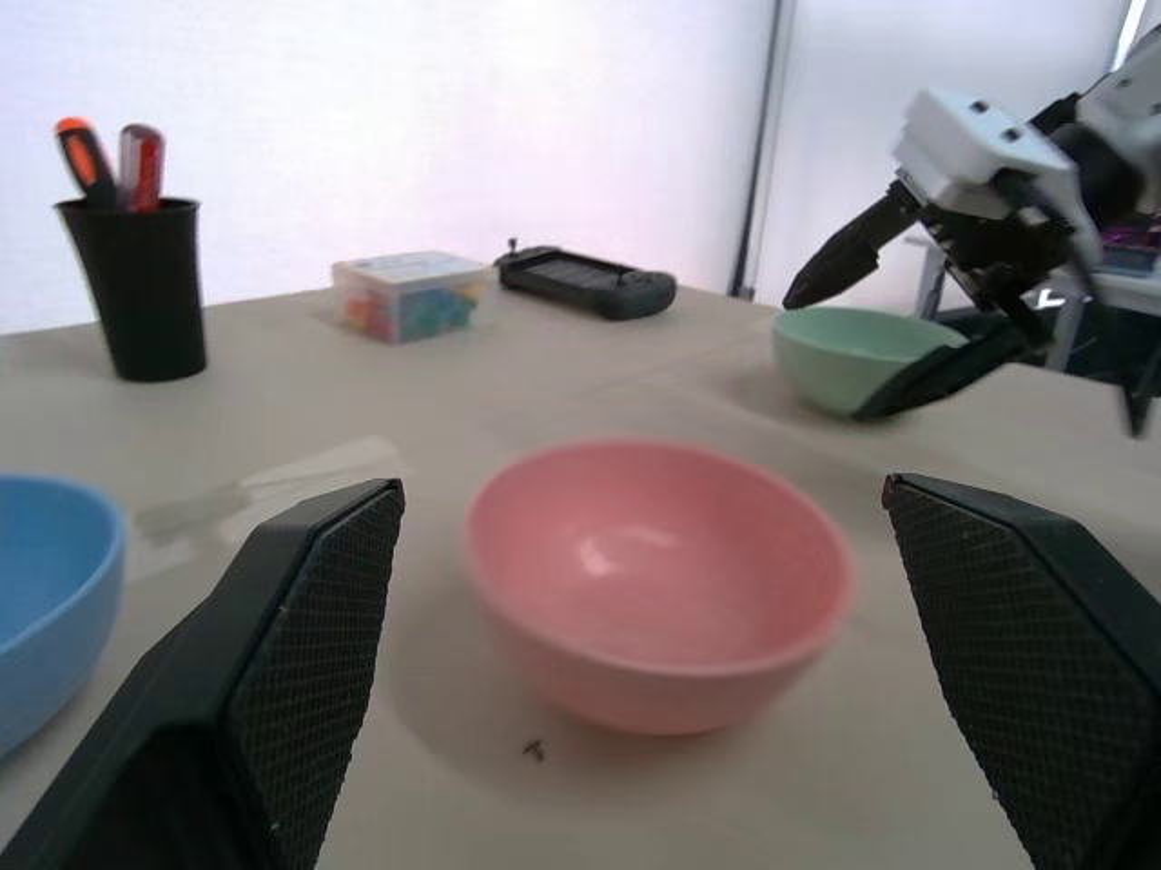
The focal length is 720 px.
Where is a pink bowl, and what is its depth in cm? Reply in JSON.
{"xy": [663, 584], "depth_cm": 30.5}
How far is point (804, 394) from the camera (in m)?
0.510
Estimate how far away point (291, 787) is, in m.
0.066
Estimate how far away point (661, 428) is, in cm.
48.2
